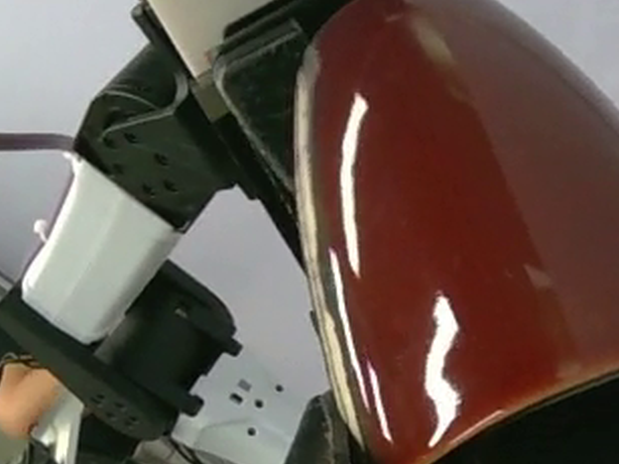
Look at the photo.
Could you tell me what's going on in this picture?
A glossy dark red object with a pale rim is seen very close up beside black gripper parts, with black and white robot arm parts behind it.
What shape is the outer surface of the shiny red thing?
Smoothly curved and rounded.
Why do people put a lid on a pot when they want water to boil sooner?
The lid traps heat and steam, so the water warms up faster.
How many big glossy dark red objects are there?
Just one.
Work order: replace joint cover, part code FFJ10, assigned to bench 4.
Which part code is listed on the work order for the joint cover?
FFJ10
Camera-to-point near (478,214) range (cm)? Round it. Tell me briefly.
That's 11 cm.
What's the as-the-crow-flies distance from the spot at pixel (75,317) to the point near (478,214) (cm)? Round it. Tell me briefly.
I get 41 cm.
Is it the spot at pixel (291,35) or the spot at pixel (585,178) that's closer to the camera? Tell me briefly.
The spot at pixel (585,178) sits closer.
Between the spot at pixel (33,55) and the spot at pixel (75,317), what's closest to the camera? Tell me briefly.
That's the spot at pixel (75,317).
